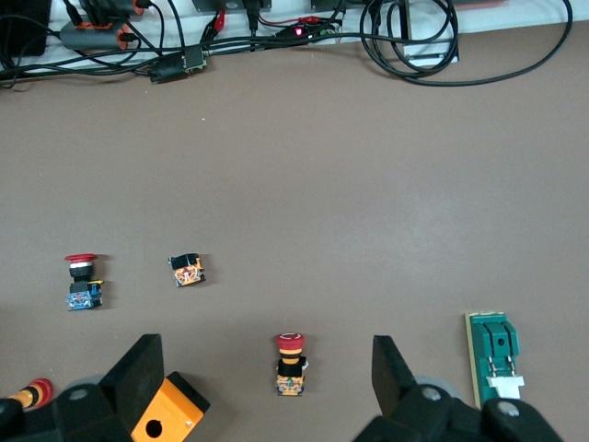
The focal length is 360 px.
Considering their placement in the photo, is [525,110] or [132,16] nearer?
[525,110]

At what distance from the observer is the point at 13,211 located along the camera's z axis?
547 mm

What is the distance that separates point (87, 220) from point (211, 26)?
353 mm

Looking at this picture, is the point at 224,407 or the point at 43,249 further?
the point at 43,249

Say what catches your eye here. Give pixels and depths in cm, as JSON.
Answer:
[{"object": "red button", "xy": [292, 366], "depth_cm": 46.0}]

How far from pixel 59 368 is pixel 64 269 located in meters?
0.143

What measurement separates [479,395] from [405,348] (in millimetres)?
104

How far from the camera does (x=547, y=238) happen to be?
0.479m

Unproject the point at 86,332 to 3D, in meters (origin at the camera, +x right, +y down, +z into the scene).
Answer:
(-0.308, 0.157, 0.516)

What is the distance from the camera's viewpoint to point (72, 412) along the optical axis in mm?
98

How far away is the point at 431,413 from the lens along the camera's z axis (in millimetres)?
97

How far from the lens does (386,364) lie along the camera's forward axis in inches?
4.93

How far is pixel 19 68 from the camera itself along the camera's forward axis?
1.839 ft

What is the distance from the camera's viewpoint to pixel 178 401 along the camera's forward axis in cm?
44.1

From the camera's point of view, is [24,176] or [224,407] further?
[24,176]

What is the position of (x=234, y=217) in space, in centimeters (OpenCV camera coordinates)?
(-9.1, -1.1, 51.7)

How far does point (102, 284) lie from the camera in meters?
0.522

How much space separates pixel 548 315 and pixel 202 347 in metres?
0.468
